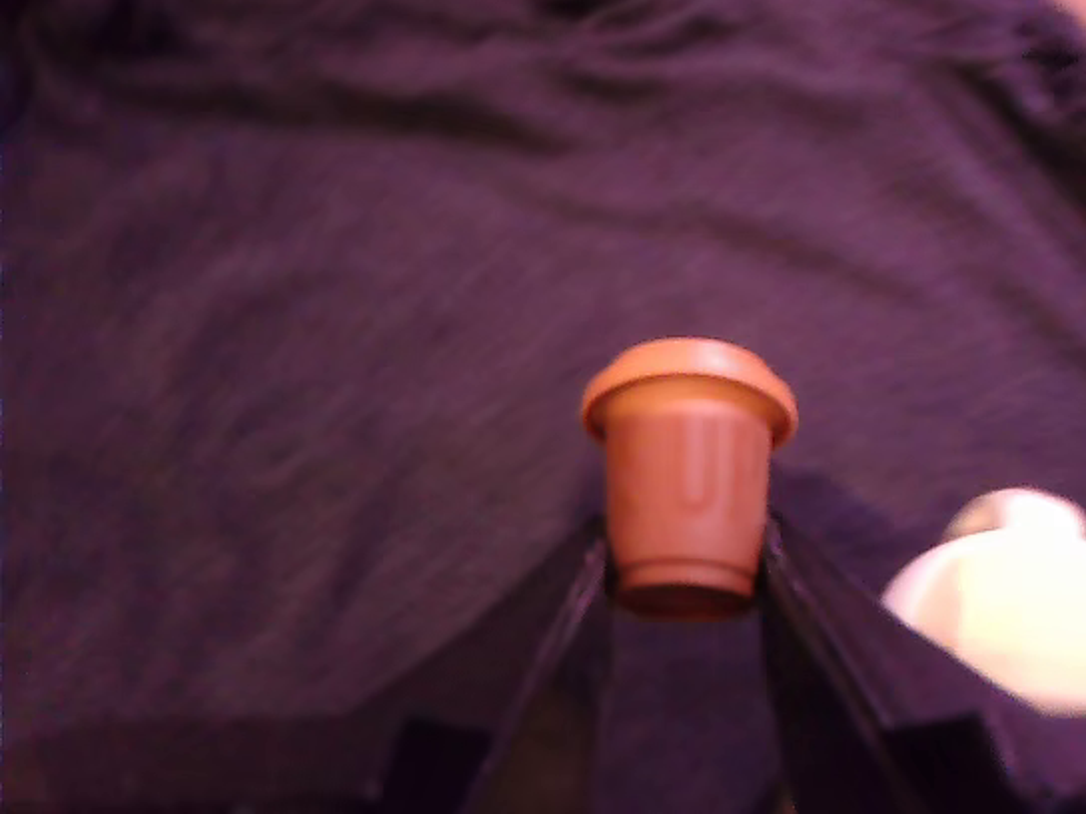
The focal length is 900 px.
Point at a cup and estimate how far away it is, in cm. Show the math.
Location: (689, 415)
Edges: (689, 340), (689, 619)
Size in the image = 619 − 340 = 279 px
Real size ≈ 3.7 cm
Depth = focal length × real size ÷ size in the image = 900 × 3.7 ÷ 279 = 11.9 cm
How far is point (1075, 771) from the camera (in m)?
0.05
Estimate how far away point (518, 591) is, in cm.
10.3
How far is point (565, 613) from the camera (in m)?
0.10
